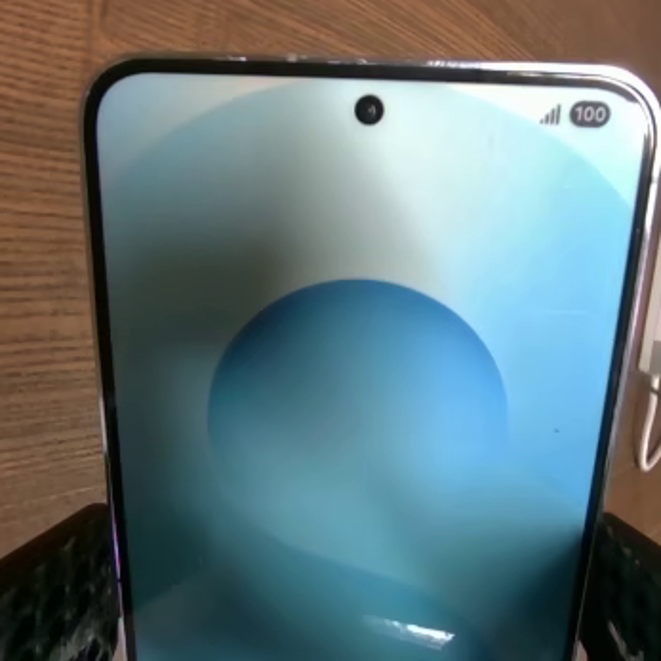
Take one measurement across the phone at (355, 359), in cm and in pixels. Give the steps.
Actual span ≈ 7.0 cm
Endpoints: (100, 359), (623, 359)
Span in the image = 623 - 100 = 523 px
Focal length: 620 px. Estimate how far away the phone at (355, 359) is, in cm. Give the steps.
Depth = focal length · actual span / span in the image = 620 · 7.0 / 523 = 8.3 cm
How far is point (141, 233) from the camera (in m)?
0.08
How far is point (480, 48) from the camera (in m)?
0.28
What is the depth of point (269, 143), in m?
0.07
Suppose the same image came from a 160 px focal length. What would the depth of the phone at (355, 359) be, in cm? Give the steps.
Depth = focal length · actual span / span in the image = 160 · 7.0 / 523 = 2.1 cm
